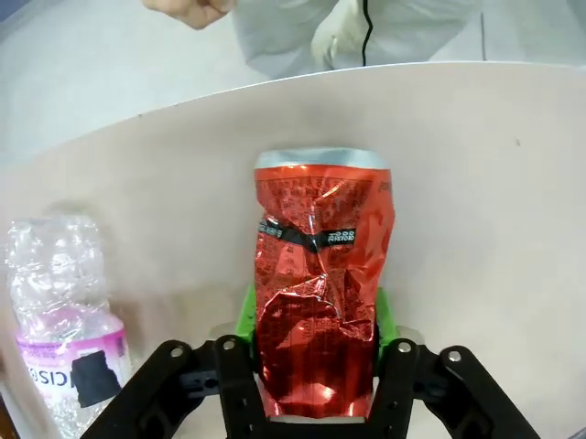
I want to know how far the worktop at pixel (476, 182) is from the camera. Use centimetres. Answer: Approx. 15.0 centimetres.
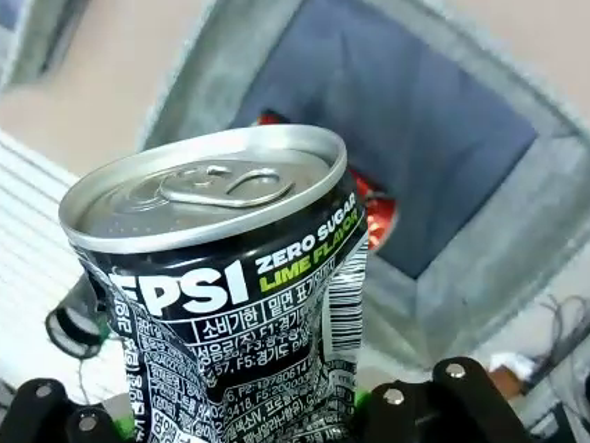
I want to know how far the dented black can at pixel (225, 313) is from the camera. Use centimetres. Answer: Approx. 9.7 centimetres.
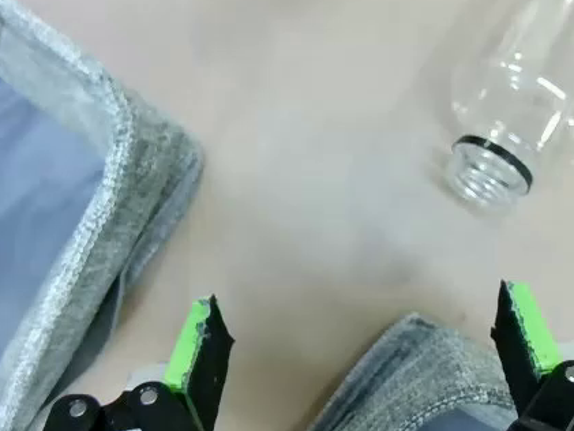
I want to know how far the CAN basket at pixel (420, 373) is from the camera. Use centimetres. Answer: Approx. 18.0 centimetres.
